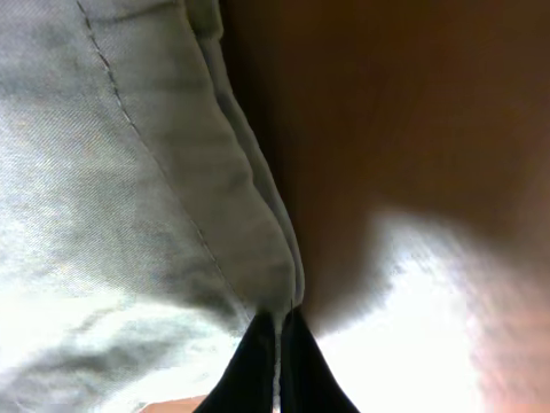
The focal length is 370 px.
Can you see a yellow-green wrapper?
No.
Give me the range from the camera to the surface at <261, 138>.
Looks like 8.5cm.
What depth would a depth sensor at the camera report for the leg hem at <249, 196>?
Its depth is about 9.4cm.
